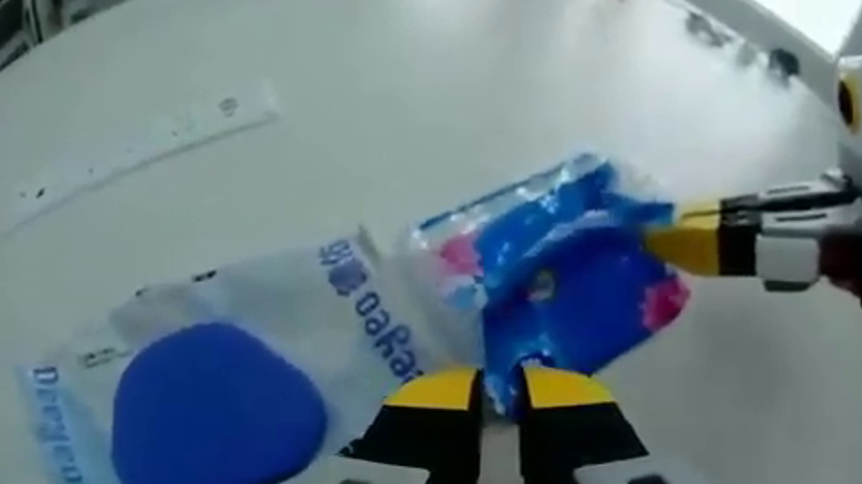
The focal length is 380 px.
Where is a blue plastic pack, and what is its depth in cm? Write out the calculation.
Location: (542, 275)
Edge pixels: (512, 184), (604, 365)
Size in the image = √((604 − 512)² + (365 − 184)²) = 203 px
Actual size ≈ 10.2 cm
Distance = focal length × actual size / size in the image = 380 × 10.2 / 203 = 19.1 cm
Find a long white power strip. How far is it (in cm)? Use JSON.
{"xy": [210, 119], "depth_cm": 23.2}
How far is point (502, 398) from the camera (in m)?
0.143
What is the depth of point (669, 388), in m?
0.173
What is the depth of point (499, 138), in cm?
28.4
